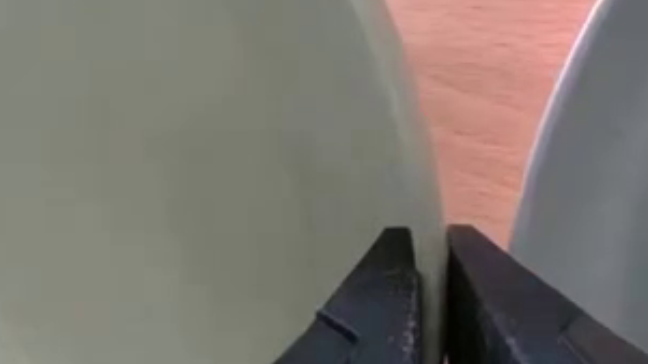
Input: Which one is less deep in the scene, point (216,50) or point (18,130)?
Output: point (216,50)
Input: Need depth of point (227,184) from the camera. Answer in centimeters.
Output: 14.5
Input: Could you estimate how far point (194,67) is from the camera (centimeters)?
Output: 14.2
